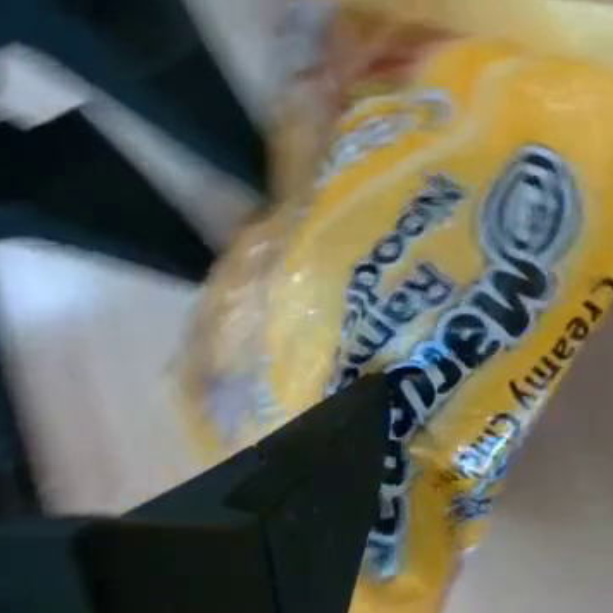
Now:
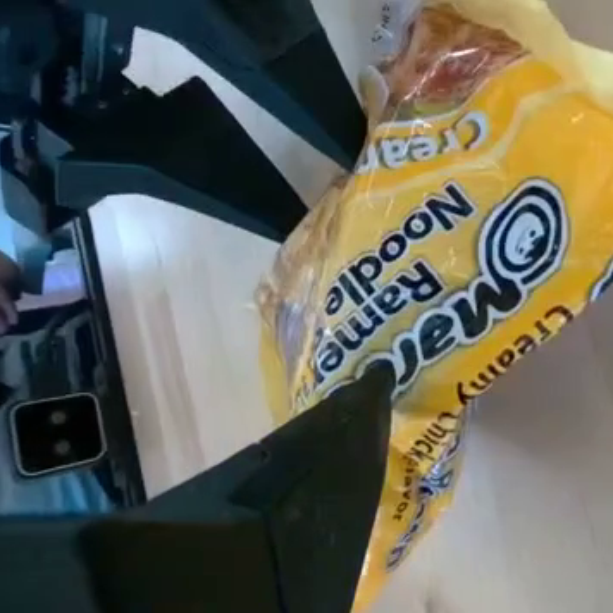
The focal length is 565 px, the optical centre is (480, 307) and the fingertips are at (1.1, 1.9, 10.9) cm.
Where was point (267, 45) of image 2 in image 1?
[146, 56]
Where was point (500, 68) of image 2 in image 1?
[444, 47]
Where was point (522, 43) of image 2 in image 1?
[458, 28]
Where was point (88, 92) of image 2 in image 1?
out of view
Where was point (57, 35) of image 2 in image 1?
out of view
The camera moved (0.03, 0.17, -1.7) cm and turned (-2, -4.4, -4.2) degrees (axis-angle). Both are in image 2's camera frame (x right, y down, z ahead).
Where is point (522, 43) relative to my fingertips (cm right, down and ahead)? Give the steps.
In image 1: (458, 28)
Lens distortion: small
Without the rotation = (458, 28) rotated by (2, 4.4, 4.2) degrees = (523, 3)
Shift in y = 3 - 43 = -40 px
Pixels from centre = 3 - 307 = -304 px
Depth = (focal length · move down - pixels from centre · move ahead) / shift = (565 · 0.17 - (-304) · (-1.7)) / (-40) = (96.05 - 516.8) / (-40) = -420.75 / (-40) = 10.5 cm
Right of the camera = (x - centre x) · depth / focal length = (522 - 480) · 10.5 / 565 = 0.8 cm
Down from the camera = (y - centre y) · depth / focal length = (43 - 307) · 10.5 / 565 = -4.9 cm
From the fingertips = (right, down, depth) - fingertips = (0.8, -4.9, 10.5) - (1.1, 1.9, 10.9) = (-0.3, -6.8, -0.4) cm
Between the fingers? no
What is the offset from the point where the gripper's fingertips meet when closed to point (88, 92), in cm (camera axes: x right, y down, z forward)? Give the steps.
In image 1: out of view, so can't triangulate
Depth by eye ≈ 17.3 cm
Right of the camera ≈ -12.2 cm
Down from the camera ≈ -6.7 cm
From the fingertips = (right, down, depth) - fingertips = (-12.2, -6.7, 17.3) - (1.1, 1.9, 10.9) = (-13.3, -8.6, 6.4) cm
Between the fingers? no
